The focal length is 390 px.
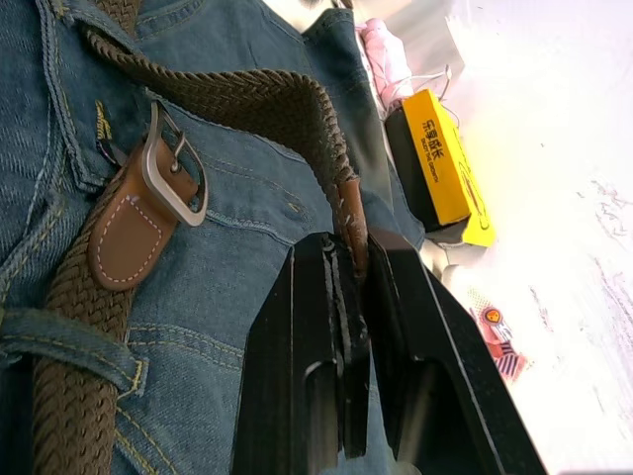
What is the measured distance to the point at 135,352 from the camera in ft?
0.45

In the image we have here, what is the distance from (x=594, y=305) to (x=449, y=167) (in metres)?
0.26

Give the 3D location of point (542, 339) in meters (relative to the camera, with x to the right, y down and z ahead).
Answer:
(0.304, 0.146, 0.532)

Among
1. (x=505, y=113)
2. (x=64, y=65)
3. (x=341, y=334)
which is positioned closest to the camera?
(x=341, y=334)

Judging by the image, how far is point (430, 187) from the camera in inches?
20.26

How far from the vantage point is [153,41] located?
21.5 cm

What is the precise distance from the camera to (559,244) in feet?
1.80

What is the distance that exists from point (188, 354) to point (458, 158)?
1.616 ft

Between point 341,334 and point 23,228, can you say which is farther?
point 23,228

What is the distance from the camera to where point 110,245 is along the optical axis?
0.13 m

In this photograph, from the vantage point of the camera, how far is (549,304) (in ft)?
1.77

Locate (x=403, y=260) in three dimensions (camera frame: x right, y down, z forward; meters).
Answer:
(0.016, 0.005, 0.073)

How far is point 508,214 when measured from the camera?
23.28 inches

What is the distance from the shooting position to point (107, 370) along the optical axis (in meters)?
0.12

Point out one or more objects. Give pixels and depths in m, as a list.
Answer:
- buckle [169, 178]: 0.153 m

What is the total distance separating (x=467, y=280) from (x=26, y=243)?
1.661 ft

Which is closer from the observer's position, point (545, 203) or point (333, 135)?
point (333, 135)
